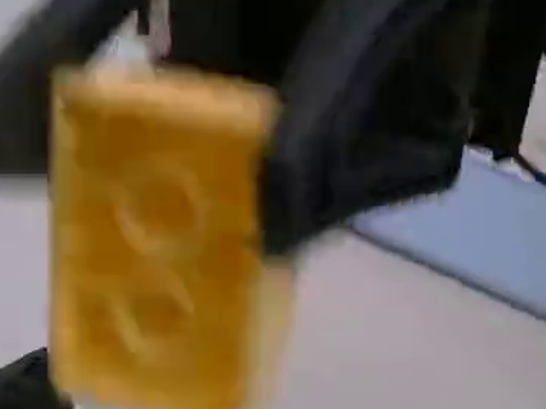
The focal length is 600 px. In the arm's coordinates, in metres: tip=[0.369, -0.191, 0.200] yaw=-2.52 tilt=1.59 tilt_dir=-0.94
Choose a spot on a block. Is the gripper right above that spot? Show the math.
Block: pixel (153, 251)
Going straight down, the gripper lands: below the image
Error right in the image: about -0.031 m
Error up in the image: about -0.009 m (measured in the arm's xy plane; from this camera angle, the point appears above the landing spot)
Image right, in the arm's axes = (cos(yaw), sin(yaw)) = (cos(-2.52), sin(-2.52)) = (-0.813, -0.582)
Image up, in the arm's axes = (-sin(yaw), cos(yaw)) = (0.582, -0.813)
Move = error right * image right + error up * image up = -0.031 * (-0.813, -0.582) + (-0.009) * (0.582, -0.813) = (0.020, 0.025) m
Target = tip + move = (0.369, -0.191) + (0.020, 0.025) = (0.389, -0.166) m
Length of the move = sqrt(0.020^2 + 0.025^2) = 0.032 m
Lined up (within 0.02 m)? 0.032 >= 0.02, so no
